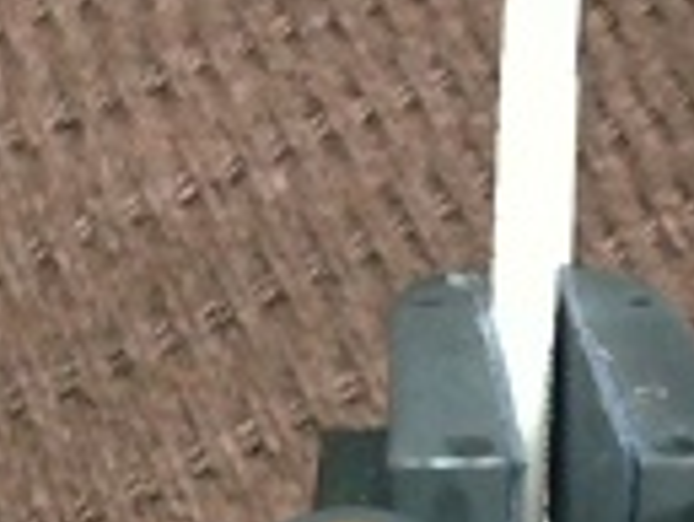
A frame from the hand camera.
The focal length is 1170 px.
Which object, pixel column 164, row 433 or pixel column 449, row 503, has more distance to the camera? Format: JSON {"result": "pixel column 164, row 433"}
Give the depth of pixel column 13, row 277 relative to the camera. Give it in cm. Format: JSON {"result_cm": 23.3}
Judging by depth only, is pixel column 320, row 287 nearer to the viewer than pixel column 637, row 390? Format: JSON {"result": false}
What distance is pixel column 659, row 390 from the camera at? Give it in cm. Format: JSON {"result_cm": 8.5}
